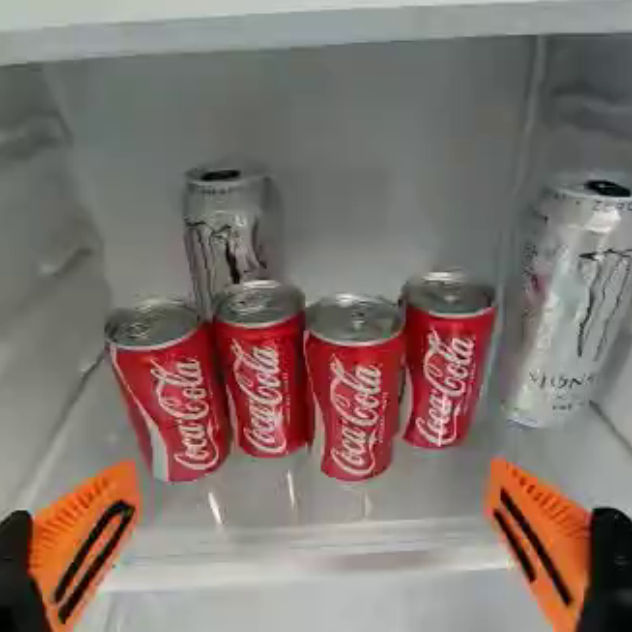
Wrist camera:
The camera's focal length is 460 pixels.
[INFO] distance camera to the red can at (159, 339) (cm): 23.6
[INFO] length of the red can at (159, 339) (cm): 10.7
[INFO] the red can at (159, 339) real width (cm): 5.0
